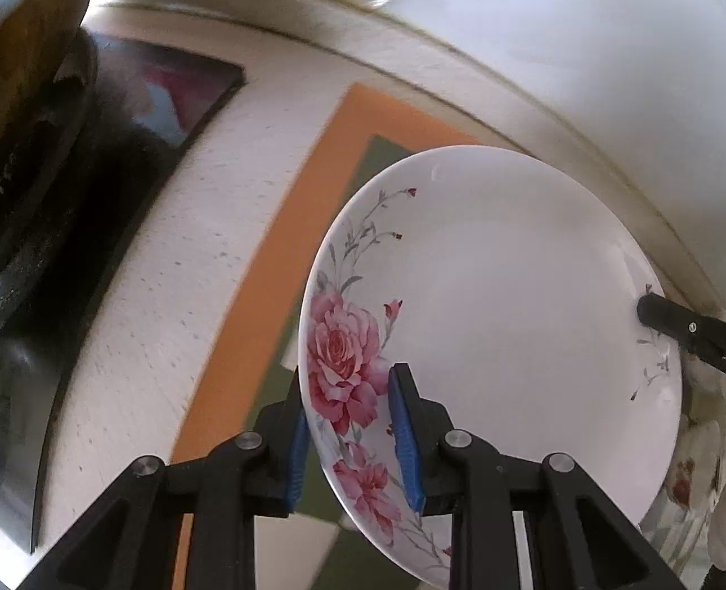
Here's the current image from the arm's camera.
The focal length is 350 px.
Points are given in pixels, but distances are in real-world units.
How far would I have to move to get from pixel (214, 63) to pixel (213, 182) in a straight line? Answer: ~4.4 inches
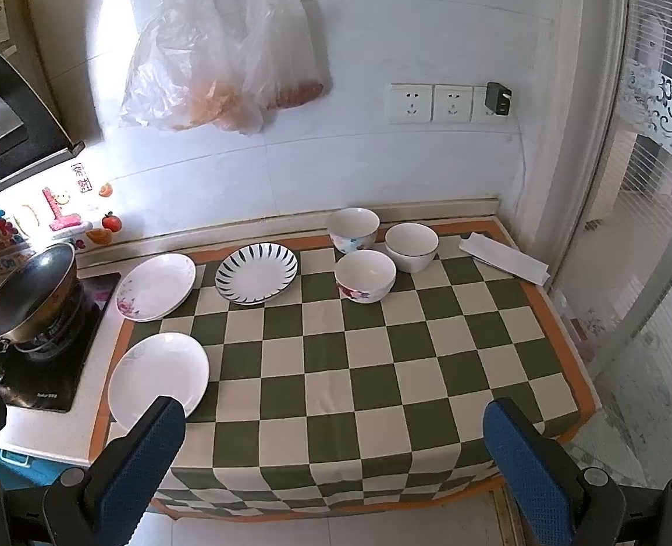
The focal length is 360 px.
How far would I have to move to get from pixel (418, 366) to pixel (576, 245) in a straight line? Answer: ~18.8 inches
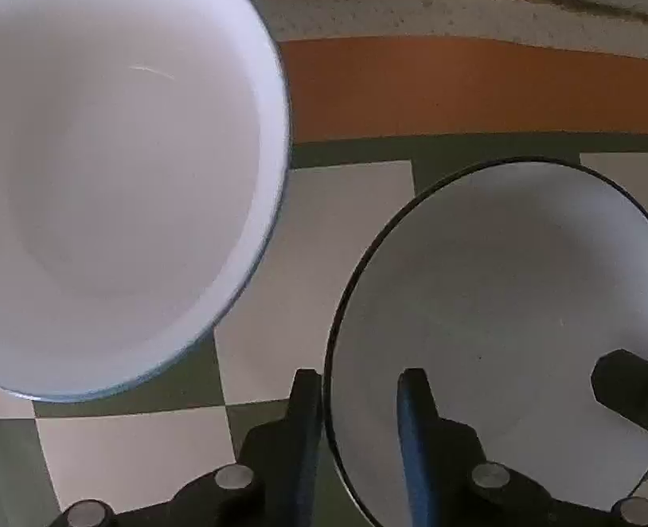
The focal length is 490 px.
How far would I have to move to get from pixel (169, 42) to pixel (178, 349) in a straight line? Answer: ~3.3 inches
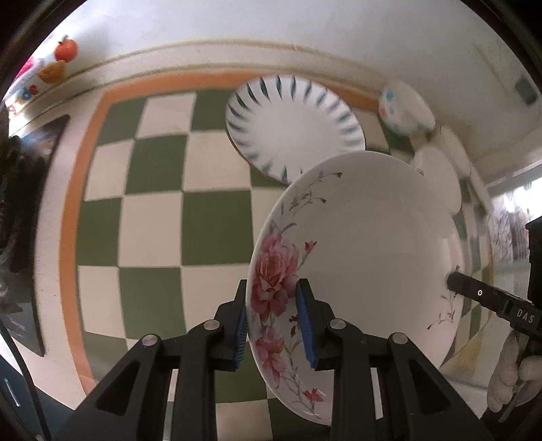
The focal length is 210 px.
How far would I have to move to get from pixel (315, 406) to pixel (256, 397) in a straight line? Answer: ~4.9 inches
